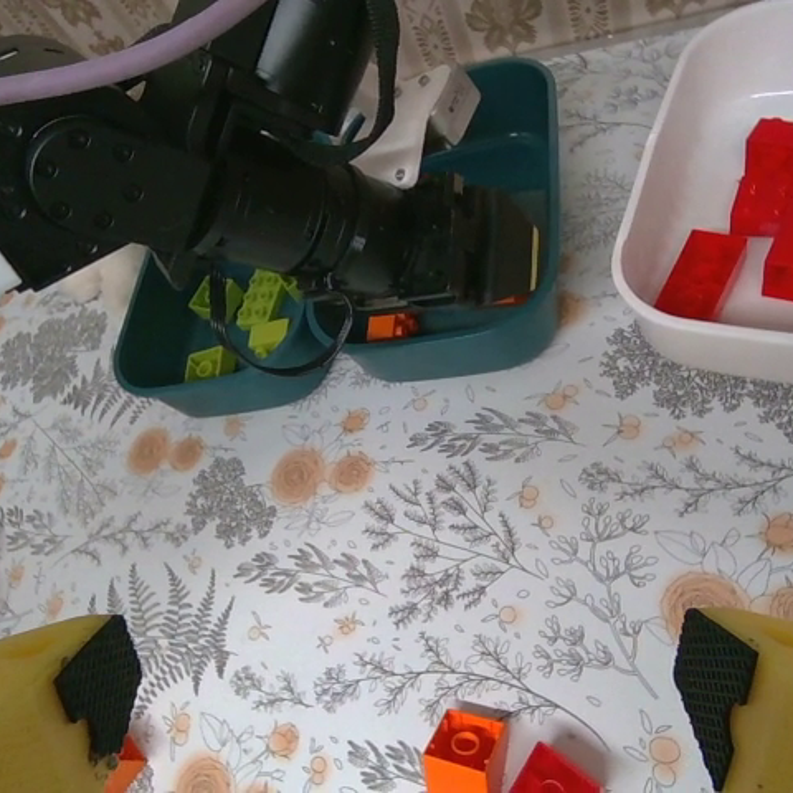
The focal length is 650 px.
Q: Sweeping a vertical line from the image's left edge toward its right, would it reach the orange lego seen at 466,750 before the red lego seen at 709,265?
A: Yes
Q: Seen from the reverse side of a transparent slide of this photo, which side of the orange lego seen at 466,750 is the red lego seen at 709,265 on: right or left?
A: Left
